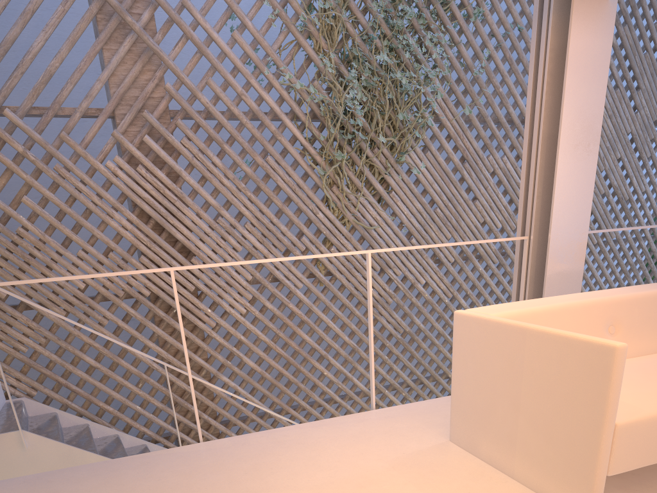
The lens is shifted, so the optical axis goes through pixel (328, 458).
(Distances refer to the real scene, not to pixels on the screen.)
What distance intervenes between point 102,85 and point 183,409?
1.51 m

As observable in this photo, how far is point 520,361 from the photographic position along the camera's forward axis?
112cm

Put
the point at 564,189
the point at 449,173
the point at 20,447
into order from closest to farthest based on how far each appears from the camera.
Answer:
the point at 564,189
the point at 20,447
the point at 449,173

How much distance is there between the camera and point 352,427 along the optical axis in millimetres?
1588

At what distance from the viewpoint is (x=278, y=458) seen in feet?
4.63

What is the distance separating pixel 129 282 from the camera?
255 cm

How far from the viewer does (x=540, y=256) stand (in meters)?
1.73

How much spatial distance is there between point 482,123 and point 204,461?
307 centimetres

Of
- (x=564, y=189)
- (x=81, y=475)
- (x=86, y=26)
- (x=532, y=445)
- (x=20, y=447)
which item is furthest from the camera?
(x=86, y=26)

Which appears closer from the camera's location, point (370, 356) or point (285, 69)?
point (370, 356)

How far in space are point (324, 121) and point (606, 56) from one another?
5.21 feet

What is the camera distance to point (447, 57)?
2913 millimetres

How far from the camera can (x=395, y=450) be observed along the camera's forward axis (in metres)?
1.41

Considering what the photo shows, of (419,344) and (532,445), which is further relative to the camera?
(419,344)

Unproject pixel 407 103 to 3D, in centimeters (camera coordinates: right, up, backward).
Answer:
(44, 198, -294)

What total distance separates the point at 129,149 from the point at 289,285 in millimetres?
967

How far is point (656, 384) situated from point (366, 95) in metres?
2.45

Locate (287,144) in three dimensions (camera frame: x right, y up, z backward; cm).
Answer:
(-21, 159, -266)

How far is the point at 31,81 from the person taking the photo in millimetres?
3335

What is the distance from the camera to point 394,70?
2.77 meters

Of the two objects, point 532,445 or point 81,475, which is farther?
point 81,475

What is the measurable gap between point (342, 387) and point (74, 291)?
1.55 m

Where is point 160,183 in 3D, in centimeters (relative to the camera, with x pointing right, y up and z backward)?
(-79, 129, -247)
